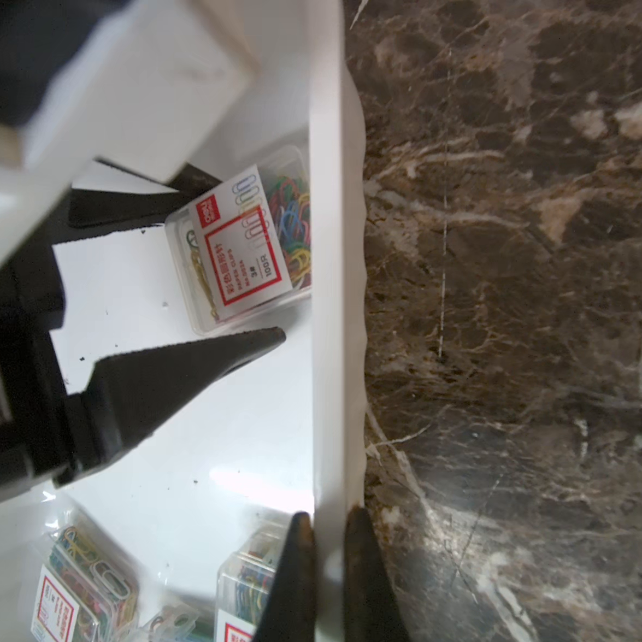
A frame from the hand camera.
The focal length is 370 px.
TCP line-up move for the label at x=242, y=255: Left by 1 inch; up by 2 inches.
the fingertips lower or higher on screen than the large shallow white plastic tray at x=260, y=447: Lower.
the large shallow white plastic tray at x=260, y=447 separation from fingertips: 3 inches.
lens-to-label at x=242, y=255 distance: 6 inches.
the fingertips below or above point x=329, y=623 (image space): Above.
